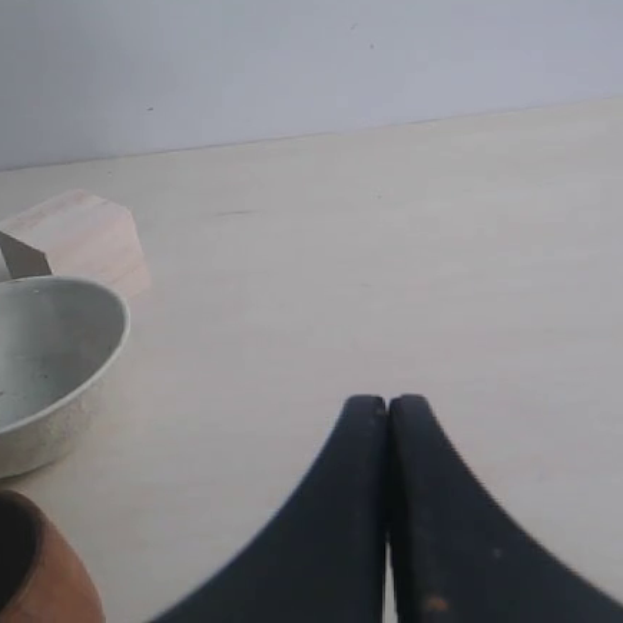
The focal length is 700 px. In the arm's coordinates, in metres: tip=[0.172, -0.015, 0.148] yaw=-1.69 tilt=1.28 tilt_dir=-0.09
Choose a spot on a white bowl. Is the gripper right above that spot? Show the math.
White bowl: at (20, 351)
Spot straight below the gripper: below the image
Error right in the image ≈ -0.212 m
Error up in the image ≈ 0.208 m
Image right, in the arm's axes = (cos(yaw), sin(yaw)) = (cos(-1.69), sin(-1.69)) = (-0.119, -0.993)
Image up, in the arm's axes = (-sin(yaw), cos(yaw)) = (0.993, -0.119)
Move = error right × image right + error up × image up = -0.212 × (-0.119, -0.993) + 0.208 × (0.993, -0.119) = (0.232, 0.186) m
New position = tip + move = (0.172, -0.015) + (0.232, 0.186) = (0.404, 0.171) m
Length of the move = √(0.232² + 0.186²) = 0.297 m
Lined up (within 0.02 m)? 0.297 ≥ 0.02, so no
